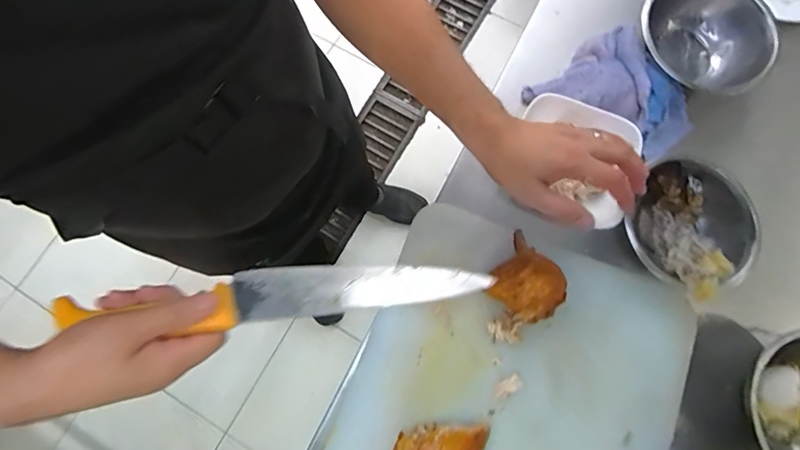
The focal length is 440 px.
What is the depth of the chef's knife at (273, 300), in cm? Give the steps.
Edges: (57, 328), (469, 272)
Actual size across the view: about 37.5 cm
Apparent size = sqrt((469 - 57)^2 + (328 - 272)^2) = 416 px
Distance = focal length * actual size / apparent size = 440 * 37.5 / 416 = 39.7 cm
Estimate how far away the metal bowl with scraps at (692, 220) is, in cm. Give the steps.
Edges: (639, 198), (754, 259)
Actual size across the view: about 15.4 cm
Apparent size = sqrt((754 - 639)^2 + (259 - 198)^2) = 130 px
Distance = focal length * actual size / apparent size = 440 * 15.4 / 130 = 52.1 cm
